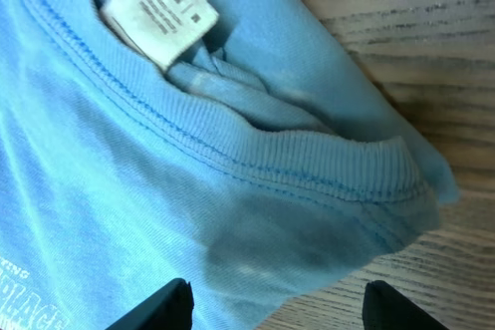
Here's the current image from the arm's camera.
Input: In the gripper frame, how far must I translate up or down so I'm aligned with the blue fabric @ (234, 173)? In centimetres, please.
Output: 3cm up.
Input: Which side of the fingers is the small white label on, and how far over? In centimetres, please.
Output: 4cm left.
